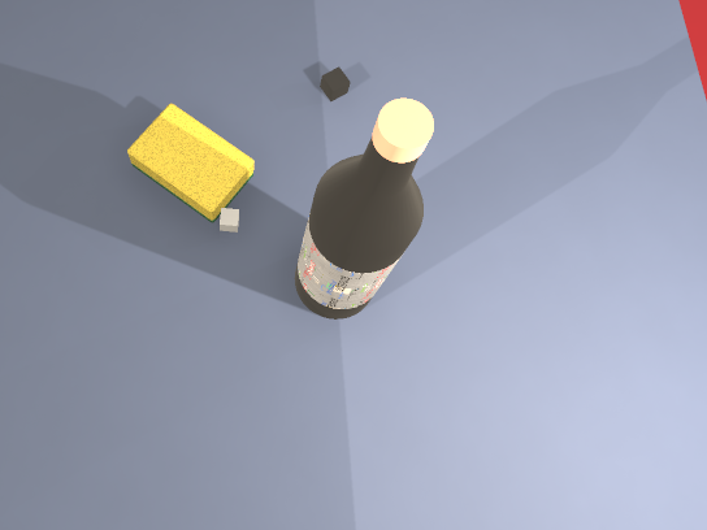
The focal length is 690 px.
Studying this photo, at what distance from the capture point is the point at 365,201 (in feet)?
1.413

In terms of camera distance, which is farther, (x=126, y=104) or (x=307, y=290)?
(x=126, y=104)

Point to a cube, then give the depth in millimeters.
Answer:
[229, 220], 638 millimeters

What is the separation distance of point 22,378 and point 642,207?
61.2 cm

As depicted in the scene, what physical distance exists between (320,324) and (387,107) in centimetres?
30.6

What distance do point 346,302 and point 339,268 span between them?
0.281 feet

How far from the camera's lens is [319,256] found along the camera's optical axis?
0.509 m

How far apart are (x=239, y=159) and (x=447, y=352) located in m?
0.263

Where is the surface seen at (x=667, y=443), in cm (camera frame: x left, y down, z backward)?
(-27.5, 15.8, -65.6)

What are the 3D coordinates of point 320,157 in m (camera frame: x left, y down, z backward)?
(0.033, -0.107, -0.690)

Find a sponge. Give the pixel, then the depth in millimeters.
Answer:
(191, 163), 634 millimeters

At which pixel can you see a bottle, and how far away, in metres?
(364, 214), 0.438 metres

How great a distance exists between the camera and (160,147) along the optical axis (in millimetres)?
634

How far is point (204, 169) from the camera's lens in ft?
2.080

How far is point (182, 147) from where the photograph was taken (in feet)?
2.091

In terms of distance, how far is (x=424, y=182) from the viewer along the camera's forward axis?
0.698 metres

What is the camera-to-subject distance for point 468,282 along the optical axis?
67.3 centimetres

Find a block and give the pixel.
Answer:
(334, 83)

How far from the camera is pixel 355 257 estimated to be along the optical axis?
1.545ft
